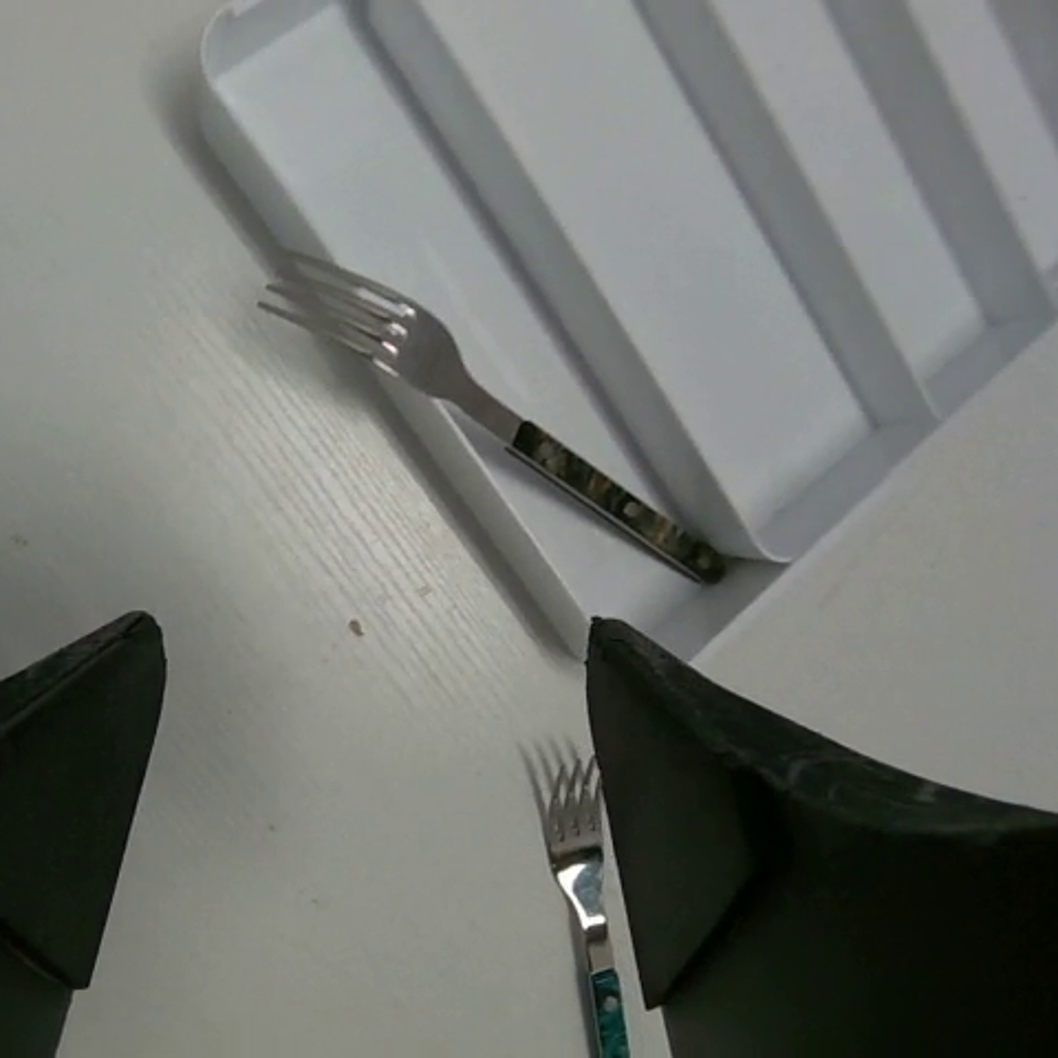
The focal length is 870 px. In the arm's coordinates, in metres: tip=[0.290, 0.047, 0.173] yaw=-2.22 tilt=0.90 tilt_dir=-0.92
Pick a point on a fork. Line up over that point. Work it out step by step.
Fork: pixel (342, 307)
Going straight down, the gripper lands at: (244, 569)
Offset right in the image ≈ 0.026 m
Offset up in the image ≈ 0.086 m
Image right, in the arm's axes = (cos(yaw), sin(yaw)) = (cos(-2.22), sin(-2.22)) = (-0.605, -0.797)
Image up, in the arm's axes = (-sin(yaw), cos(yaw)) = (0.797, -0.605)
Move = offset right × image right + offset up × image up = 0.026 × (-0.605, -0.797) + 0.086 × (0.797, -0.605) = (0.053, -0.073) m
Target = tip + move = (0.290, 0.047) + (0.053, -0.073) = (0.343, -0.026) m
Distance to move = √(0.053² + (-0.073)²) = 0.090 m
Lined up already (within 0.02 m)? 0.090 ≥ 0.02, so no
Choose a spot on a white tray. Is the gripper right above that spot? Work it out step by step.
White tray: pixel (735, 241)
Going straight down, the gripper lands at: (244, 569)
Offset right in the image ≈ 0.199 m
Offset up in the image ≈ 0.133 m
Image right, in the arm's axes = (cos(yaw), sin(yaw)) = (cos(-2.22), sin(-2.22)) = (-0.605, -0.797)
Image up, in the arm's axes = (-sin(yaw), cos(yaw)) = (0.797, -0.605)
Move = offset right × image right + offset up × image up = 0.199 × (-0.605, -0.797) + 0.133 × (0.797, -0.605) = (-0.014, -0.239) m
Target = tip + move = (0.290, 0.047) + (-0.014, -0.239) = (0.276, -0.192) m
Distance to move = √((-0.014)² + (-0.239)²) = 0.239 m
Lined up (within 0.02 m)? 0.239 ≥ 0.02, so no
